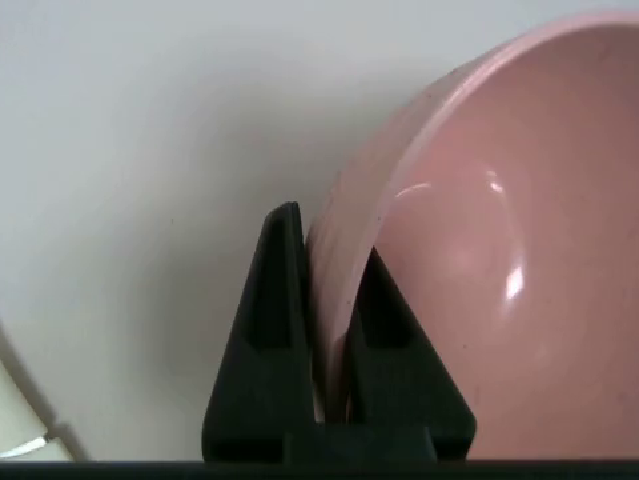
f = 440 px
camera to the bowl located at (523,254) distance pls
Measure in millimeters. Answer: 173mm
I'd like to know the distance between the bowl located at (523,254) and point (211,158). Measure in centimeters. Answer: 13.6cm
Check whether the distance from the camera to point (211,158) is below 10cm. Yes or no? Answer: no
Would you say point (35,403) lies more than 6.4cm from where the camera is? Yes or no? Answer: yes
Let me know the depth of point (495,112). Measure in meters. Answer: 0.143m
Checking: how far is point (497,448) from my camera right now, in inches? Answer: 6.1in
